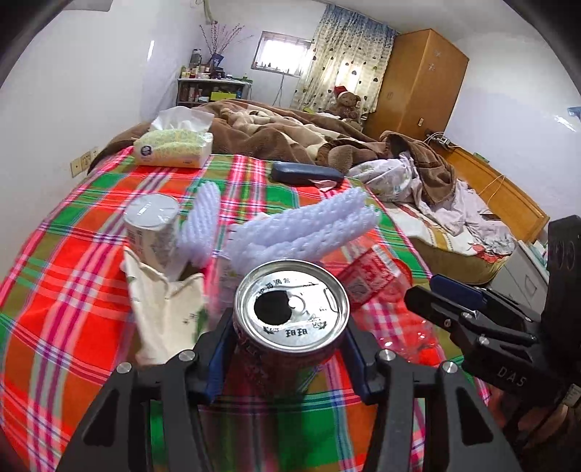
**Question:** How far is the point at (354, 282) from me, looking through this camera? Report lengths in inches.
**Answer:** 6 inches

**Question:** is the camera less than 3.5 inches away from the crumpled cream bag at pixel (163, 312)
**Answer:** No

**Question:** As seen in the photo, which lies farther from the camera: the red drink can at pixel (291, 320) or the tissue pack at pixel (174, 147)?
**Answer:** The tissue pack

**Question:** In this picture, how far from the camera is the lidded paper cup at pixel (153, 225)? Report lengths in inches.
**Answer:** 5 inches

**Question:** I need to know if the point at (437, 91) is closer than 23 inches to the camera.
**Answer:** No

**Question:** I want to know how far the point at (312, 238) is from the camera. Report lengths in inches.
**Answer:** 5 inches

**Question:** 20 inches — is the point at (432, 348) closer than that to the camera?
**Answer:** Yes

